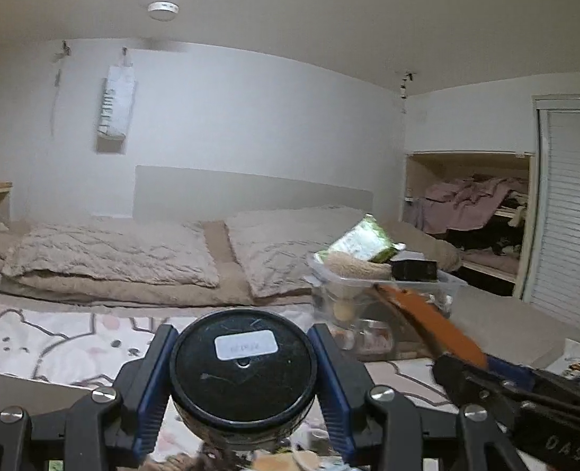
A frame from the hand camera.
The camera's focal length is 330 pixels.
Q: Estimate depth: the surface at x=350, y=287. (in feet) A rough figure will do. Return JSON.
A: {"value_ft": 2}
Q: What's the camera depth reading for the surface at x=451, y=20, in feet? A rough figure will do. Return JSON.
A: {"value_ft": 3}
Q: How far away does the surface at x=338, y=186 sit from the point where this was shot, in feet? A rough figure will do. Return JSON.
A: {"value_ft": 5}
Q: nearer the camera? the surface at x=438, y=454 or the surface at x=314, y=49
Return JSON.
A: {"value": "surface at x=438, y=454"}
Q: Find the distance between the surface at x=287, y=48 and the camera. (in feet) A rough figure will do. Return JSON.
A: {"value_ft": 4}
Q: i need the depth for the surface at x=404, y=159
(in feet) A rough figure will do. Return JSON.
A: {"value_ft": 6}
